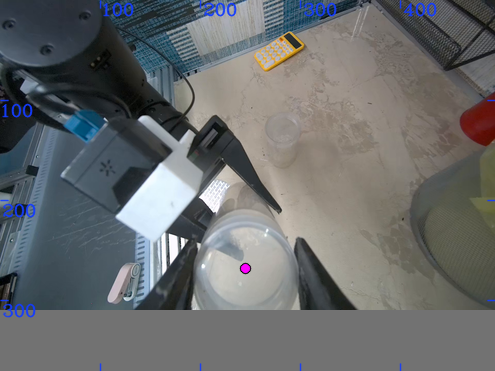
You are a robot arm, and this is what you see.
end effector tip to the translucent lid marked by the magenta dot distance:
0.011 m.
